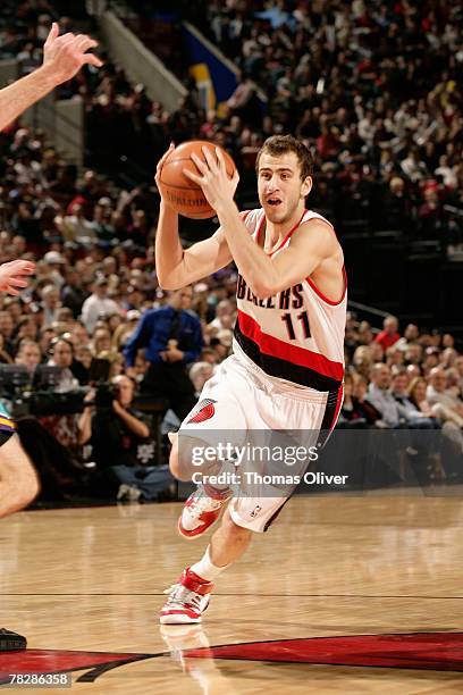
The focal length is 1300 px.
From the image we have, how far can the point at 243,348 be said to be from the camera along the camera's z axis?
589cm

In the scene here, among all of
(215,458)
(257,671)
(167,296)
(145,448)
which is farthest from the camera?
(167,296)

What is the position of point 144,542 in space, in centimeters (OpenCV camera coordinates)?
(-61, 137, 917)

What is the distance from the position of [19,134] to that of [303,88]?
6.67m

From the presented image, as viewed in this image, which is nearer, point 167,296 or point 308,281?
point 308,281

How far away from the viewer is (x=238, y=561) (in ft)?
26.8

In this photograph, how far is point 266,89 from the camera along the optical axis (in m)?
25.0

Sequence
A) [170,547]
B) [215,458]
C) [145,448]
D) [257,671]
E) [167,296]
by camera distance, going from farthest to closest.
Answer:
[167,296]
[145,448]
[170,547]
[215,458]
[257,671]

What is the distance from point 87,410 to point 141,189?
346 inches

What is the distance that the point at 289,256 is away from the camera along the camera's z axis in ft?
17.8

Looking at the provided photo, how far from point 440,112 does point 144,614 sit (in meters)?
17.7

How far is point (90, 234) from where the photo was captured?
18719 millimetres

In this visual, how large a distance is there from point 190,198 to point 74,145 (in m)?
17.1

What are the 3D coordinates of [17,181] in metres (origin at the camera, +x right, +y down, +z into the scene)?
(-3.06, -2.38, 18.61)

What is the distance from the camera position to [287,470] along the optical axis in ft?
18.8

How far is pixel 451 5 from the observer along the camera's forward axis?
2502 cm

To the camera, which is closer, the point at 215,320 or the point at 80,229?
the point at 215,320

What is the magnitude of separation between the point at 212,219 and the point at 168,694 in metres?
16.6

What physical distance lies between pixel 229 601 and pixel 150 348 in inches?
252

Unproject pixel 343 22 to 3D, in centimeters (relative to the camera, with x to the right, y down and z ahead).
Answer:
(219, -638, 2548)

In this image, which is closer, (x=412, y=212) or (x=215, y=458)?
(x=215, y=458)

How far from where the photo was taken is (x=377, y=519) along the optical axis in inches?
430

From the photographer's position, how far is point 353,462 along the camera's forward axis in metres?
13.6
